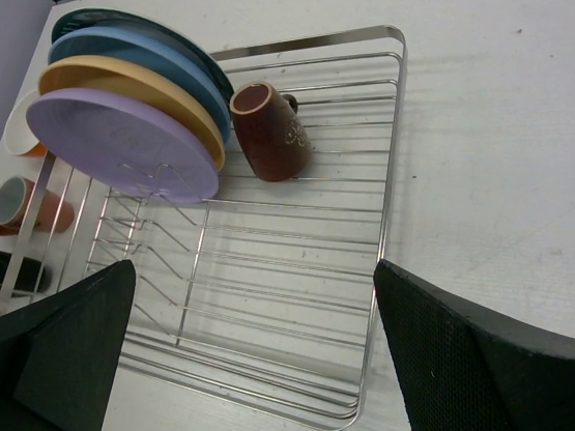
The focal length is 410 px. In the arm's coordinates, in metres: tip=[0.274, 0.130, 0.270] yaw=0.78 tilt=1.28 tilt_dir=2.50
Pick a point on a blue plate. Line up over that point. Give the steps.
Blue plate: at (116, 39)
Where the gripper would land: (384, 321)
Gap right in the image ~ -0.157 m
Gap up in the image ~ 0.219 m
Image right, in the arm's axes = (cos(yaw), sin(yaw)) = (cos(0.78), sin(0.78)) = (0.711, 0.703)
Image up, in the arm's axes = (-sin(yaw), cos(yaw)) = (-0.703, 0.711)
Move = gap right * image right + gap up * image up = -0.157 * (0.711, 0.703) + 0.219 * (-0.703, 0.711) = (-0.266, 0.045) m
Goal = tip + move = (0.274, 0.130) + (-0.266, 0.045) = (0.008, 0.175) m
Length of the move = sqrt((-0.266)**2 + 0.045**2) = 0.270 m
Lined up before moving (within 0.02 m)? 0.270 >= 0.02, so no
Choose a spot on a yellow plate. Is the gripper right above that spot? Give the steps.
Yellow plate: at (109, 74)
Where the gripper would land: (384, 321)
Gap right in the image ~ -0.167 m
Gap up in the image ~ 0.192 m
Image right, in the arm's axes = (cos(yaw), sin(yaw)) = (cos(0.78), sin(0.78)) = (0.711, 0.703)
Image up, in the arm's axes = (-sin(yaw), cos(yaw)) = (-0.703, 0.711)
Move = gap right * image right + gap up * image up = -0.167 * (0.711, 0.703) + 0.192 * (-0.703, 0.711) = (-0.254, 0.019) m
Goal = tip + move = (0.274, 0.130) + (-0.254, 0.019) = (0.020, 0.149) m
Length of the move = sqrt((-0.254)**2 + 0.019**2) = 0.255 m
Lined up (within 0.02 m)? 0.255 >= 0.02, so no
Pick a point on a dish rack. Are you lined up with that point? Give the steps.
Dish rack: at (254, 312)
Where the gripper would land: (384, 321)
Gap right in the image ~ -0.128 m
Gap up in the image ~ 0.016 m
Image right, in the arm's axes = (cos(yaw), sin(yaw)) = (cos(0.78), sin(0.78)) = (0.711, 0.703)
Image up, in the arm's axes = (-sin(yaw), cos(yaw)) = (-0.703, 0.711)
Move = gap right * image right + gap up * image up = -0.128 * (0.711, 0.703) + 0.016 * (-0.703, 0.711) = (-0.102, -0.079) m
Goal = tip + move = (0.274, 0.130) + (-0.102, -0.079) = (0.172, 0.051) m
Length of the move = sqrt((-0.102)**2 + (-0.079)**2) = 0.129 m
Lined up (within 0.02 m)? 0.129 >= 0.02, so no
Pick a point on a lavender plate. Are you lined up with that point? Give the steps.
Lavender plate: at (112, 136)
Where the gripper would land: (384, 321)
Gap right in the image ~ -0.231 m
Gap up in the image ~ 0.186 m
Image right, in the arm's axes = (cos(yaw), sin(yaw)) = (cos(0.78), sin(0.78)) = (0.711, 0.703)
Image up, in the arm's axes = (-sin(yaw), cos(yaw)) = (-0.703, 0.711)
Move = gap right * image right + gap up * image up = -0.231 * (0.711, 0.703) + 0.186 * (-0.703, 0.711) = (-0.295, -0.030) m
Goal = tip + move = (0.274, 0.130) + (-0.295, -0.030) = (-0.021, 0.100) m
Length of the move = sqrt((-0.295)**2 + (-0.030)**2) = 0.297 m
Lined up (within 0.02 m)? 0.297 >= 0.02, so no
